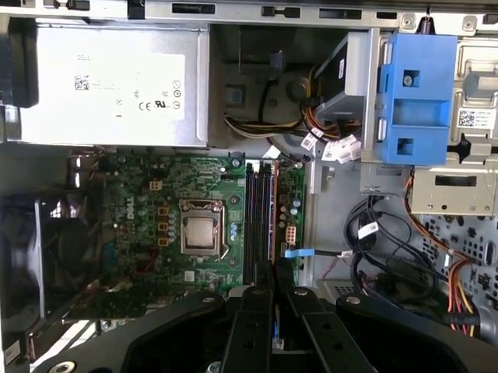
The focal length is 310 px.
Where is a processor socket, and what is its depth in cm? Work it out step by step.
Location: (201, 215)
Edge pixels: (201, 200), (201, 255)
Size in pixels = 255 - 200 = 55 px
Physical size ~ 6.5 cm
Depth = focal length * physical size / size in pixels = 310 * 6.5 / 55 = 36.6 cm
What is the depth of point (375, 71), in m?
0.199
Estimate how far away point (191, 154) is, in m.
0.358
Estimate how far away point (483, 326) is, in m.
0.237
